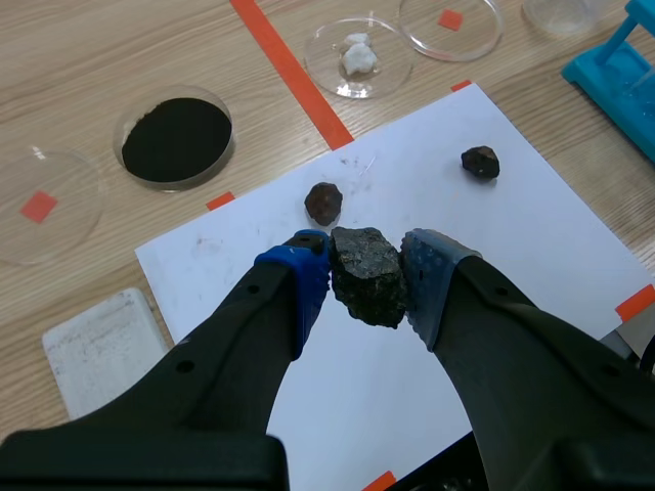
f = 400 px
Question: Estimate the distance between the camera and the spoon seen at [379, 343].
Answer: This photo doesn't show any spoon.

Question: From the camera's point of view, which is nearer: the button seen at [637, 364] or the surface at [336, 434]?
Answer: The camera can't see the button from here.

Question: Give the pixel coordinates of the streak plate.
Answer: [101, 349]

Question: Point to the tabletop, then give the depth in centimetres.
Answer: [92, 62], 33.0 centimetres

